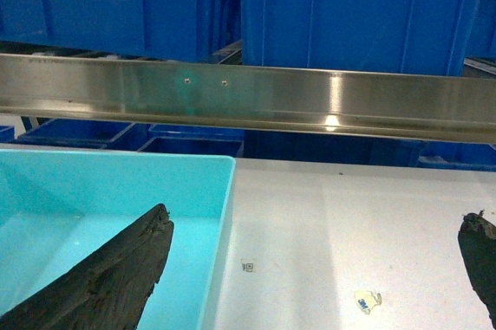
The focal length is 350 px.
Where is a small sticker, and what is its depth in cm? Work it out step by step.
Position in the image: (368, 300)
Endpoints: (356, 302), (381, 302)
Span in pixels = 381 - 356 = 25 px
Actual span: about 2.7 cm
Distance = focal length * actual span / span in pixels = 350 * 2.7 / 25 = 37.8 cm
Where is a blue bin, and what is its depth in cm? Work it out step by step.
Position in the image: (407, 22)
Endpoints: (242, 7), (472, 19)
Span in pixels = sqrt((472 - 242)^2 + (19 - 7)^2) = 230 px
Actual span: about 31.7 cm
Distance = focal length * actual span / span in pixels = 350 * 31.7 / 230 = 48.2 cm
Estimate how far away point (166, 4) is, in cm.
61.9
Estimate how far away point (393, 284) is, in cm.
39.5
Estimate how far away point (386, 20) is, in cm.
48.4
